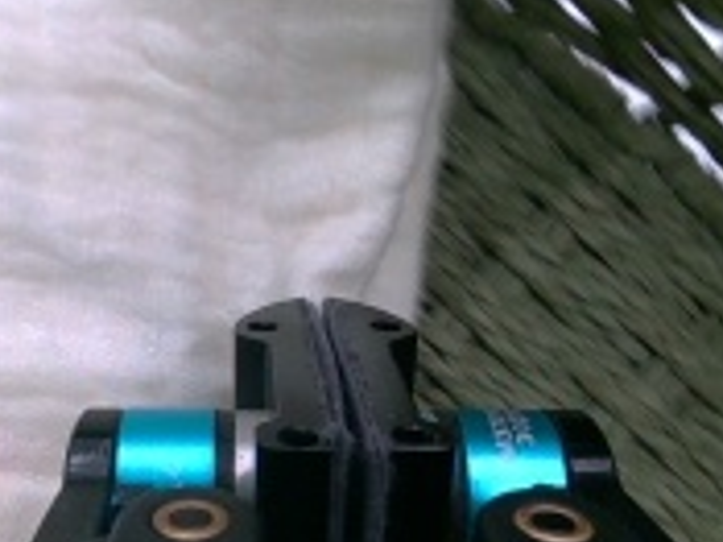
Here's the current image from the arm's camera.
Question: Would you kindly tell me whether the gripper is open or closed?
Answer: The gripper is closed, or very nearly so, with its two jaws pressed together.

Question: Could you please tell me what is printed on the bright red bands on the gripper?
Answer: The bands on the gripper are actually bright blue rather than red, and the faint lettering on the right one is too blurry to read.

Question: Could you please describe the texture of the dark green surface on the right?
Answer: It has a streaky, woven-looking texture with diagonal strands.

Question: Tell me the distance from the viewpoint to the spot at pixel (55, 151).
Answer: The spot at pixel (55, 151) sits about 0.126 m away.

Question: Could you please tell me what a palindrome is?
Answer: A palindrome is a word or phrase that reads the same forwards and backwards, such as "level".

